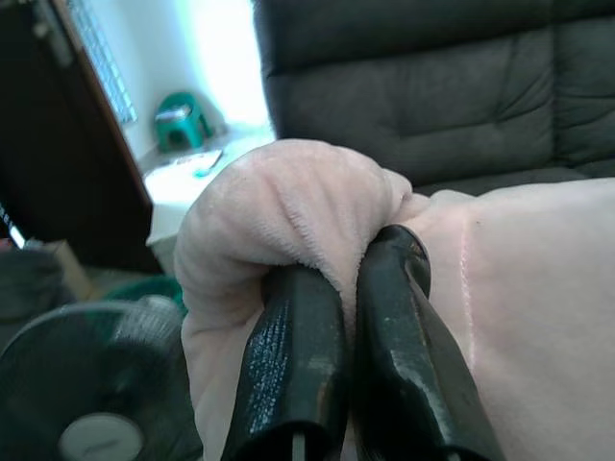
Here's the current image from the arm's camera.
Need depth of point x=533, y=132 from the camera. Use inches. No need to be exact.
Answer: 36 inches.
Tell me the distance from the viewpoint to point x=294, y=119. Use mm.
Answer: I'd estimate 929 millimetres.
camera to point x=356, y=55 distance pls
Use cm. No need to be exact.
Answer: Around 90 centimetres.
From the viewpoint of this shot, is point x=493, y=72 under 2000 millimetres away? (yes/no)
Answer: yes
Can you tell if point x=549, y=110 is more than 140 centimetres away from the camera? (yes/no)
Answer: no
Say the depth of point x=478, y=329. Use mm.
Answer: 95 millimetres or so.
